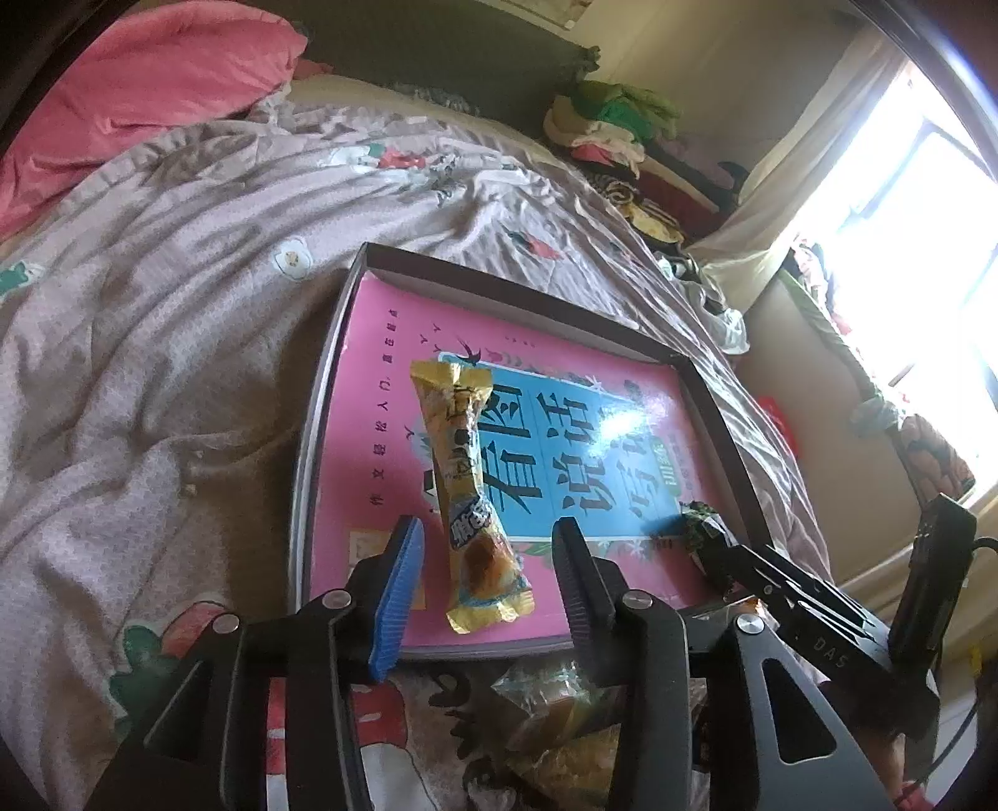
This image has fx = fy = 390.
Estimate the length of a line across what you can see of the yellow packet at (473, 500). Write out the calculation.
True size ≈ 10.8 cm
Edge pixels: (453, 363), (492, 623)
Size in pixels = √((492 − 453)² + (623 − 363)²) = 263 px
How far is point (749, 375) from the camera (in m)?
1.47
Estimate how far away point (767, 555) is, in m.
0.20
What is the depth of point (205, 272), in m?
0.16
